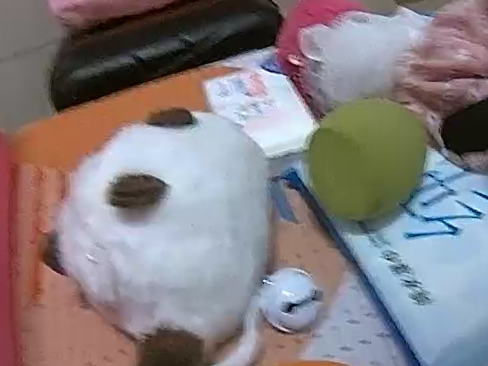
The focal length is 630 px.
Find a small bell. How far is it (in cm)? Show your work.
Location: (292, 302)
Opposite edges: (290, 268), (290, 333)
Size in the image = 333 - 268 = 65 px
Real size ≈ 2.2 cm
Distance from the camera = focal length · real size / size in the image = 630 · 2.2 / 65 = 21.3 cm
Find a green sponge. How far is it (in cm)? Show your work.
Location: (367, 160)
Opposite edges: (346, 223), (383, 99)
Size in the image = √((383 - 346)² + (223 - 99)²) = 129 px
Real size ≈ 4.7 cm
Distance from the camera = focal length · real size / size in the image = 630 · 4.7 / 129 = 23.0 cm
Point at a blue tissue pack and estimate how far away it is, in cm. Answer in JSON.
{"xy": [485, 273], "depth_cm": 19.9}
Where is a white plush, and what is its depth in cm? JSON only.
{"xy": [166, 239], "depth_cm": 18.1}
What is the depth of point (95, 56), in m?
0.795
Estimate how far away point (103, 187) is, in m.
0.183
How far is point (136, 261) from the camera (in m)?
0.179
